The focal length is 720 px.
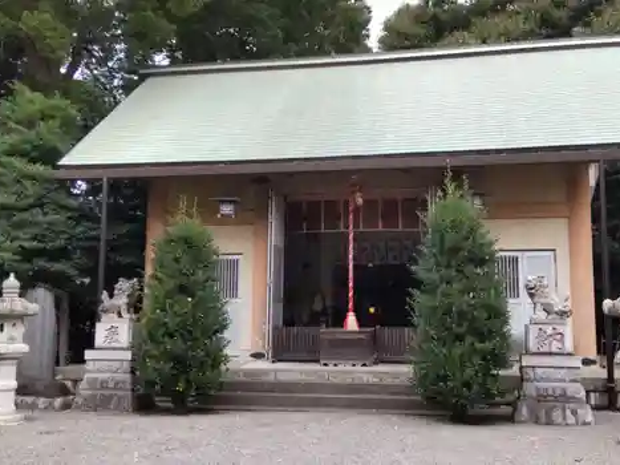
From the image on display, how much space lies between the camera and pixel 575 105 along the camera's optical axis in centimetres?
1057

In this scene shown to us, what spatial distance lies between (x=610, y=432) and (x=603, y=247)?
8.62 ft

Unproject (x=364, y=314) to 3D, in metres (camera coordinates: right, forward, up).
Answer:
(1.20, 15.88, -1.80)

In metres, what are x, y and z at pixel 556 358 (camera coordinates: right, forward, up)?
(2.81, 8.04, -1.43)

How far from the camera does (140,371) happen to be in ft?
29.8

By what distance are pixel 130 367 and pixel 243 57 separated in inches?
437

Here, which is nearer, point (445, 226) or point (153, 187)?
point (445, 226)

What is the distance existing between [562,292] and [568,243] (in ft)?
2.41

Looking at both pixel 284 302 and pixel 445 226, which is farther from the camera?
pixel 284 302

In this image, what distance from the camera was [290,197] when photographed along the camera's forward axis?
1185 centimetres

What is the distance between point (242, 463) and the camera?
6.05 meters

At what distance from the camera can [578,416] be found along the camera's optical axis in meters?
7.89

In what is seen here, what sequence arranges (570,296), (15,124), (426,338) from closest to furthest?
(426,338) → (570,296) → (15,124)

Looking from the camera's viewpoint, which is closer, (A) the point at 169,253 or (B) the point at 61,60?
(A) the point at 169,253

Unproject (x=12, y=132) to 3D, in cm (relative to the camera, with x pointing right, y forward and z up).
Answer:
(-480, 1218, 162)

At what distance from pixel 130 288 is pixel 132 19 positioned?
7142 millimetres

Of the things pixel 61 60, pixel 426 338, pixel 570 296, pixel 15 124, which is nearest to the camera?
pixel 426 338

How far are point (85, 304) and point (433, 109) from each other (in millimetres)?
6778

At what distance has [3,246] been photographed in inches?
439

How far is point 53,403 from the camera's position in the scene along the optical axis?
9.98 m

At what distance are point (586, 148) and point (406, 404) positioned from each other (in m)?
4.05

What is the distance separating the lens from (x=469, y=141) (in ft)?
32.9

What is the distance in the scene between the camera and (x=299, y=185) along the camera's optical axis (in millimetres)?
11664
